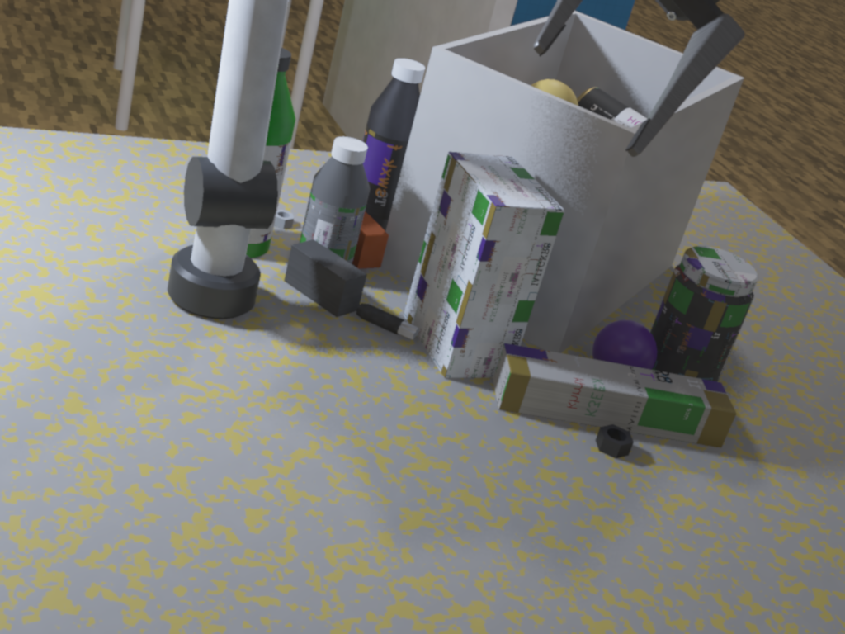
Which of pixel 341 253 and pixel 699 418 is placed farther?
pixel 341 253

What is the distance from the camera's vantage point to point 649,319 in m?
1.24

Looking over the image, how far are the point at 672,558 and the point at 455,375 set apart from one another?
24.5cm

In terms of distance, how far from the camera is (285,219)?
121.7 cm

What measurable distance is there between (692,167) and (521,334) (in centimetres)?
31.9

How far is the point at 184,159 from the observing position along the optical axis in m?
1.30

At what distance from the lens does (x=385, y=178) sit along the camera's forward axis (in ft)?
4.06

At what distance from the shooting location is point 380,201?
1.25 metres

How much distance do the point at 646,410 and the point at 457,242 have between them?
0.21 m

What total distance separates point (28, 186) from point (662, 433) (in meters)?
0.62

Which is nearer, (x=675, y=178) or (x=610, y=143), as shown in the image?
(x=610, y=143)

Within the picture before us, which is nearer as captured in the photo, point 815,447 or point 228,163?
point 228,163

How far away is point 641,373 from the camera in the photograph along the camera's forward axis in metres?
1.06

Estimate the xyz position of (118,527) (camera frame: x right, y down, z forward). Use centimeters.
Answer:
(-19.4, 13.4, 79.7)

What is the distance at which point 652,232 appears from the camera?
1.23 m

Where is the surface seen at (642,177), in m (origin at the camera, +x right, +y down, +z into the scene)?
(0.195, -0.124, 1.110)

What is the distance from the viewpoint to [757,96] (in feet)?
14.35
